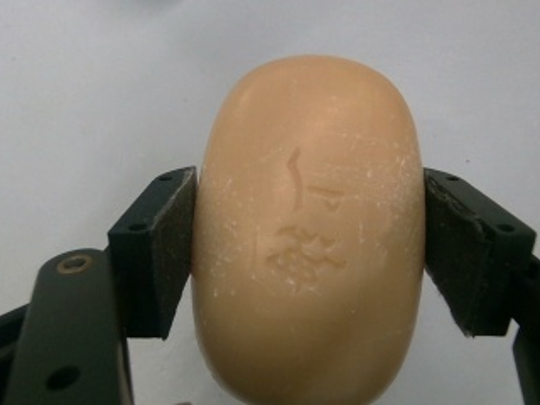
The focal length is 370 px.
Find the depth of the spot at pixel (166,83). -> 20 cm.
depth of the spot at pixel (314,186) -> 8 cm.
is the spot at pixel (532,313) closer than 3.9 cm to the camera -> No.
camera to the spot at pixel (132,208) distance pls -> 8 cm.
what is distance of the spot at pixel (221,149) to the camera -> 10 cm.
What's the spatial distance between the spot at pixel (314,186) and the spot at pixel (532,313)? -> 5 cm.
